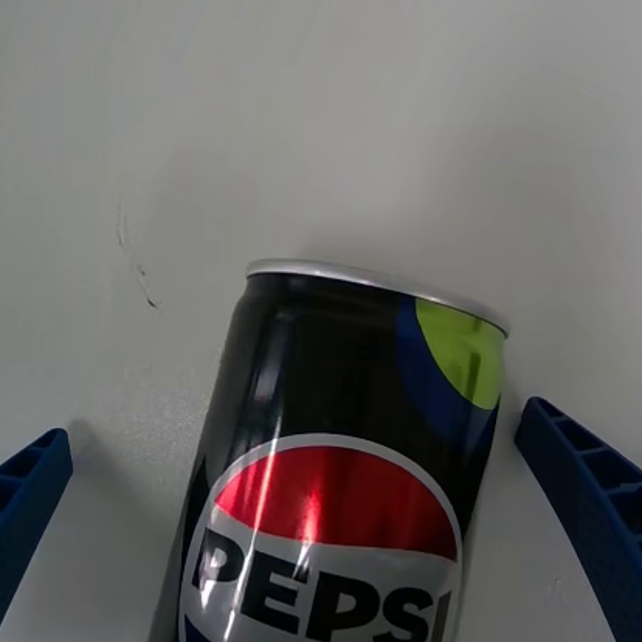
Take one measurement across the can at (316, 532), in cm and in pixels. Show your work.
Actual size ≈ 4.6 cm
Opposite edges: (185, 500), (460, 569)
Apparent size = √((460 − 185)² + (569 − 500)²) = 284 px
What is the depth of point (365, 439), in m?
0.092
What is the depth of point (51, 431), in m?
0.134
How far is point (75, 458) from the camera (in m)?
0.143
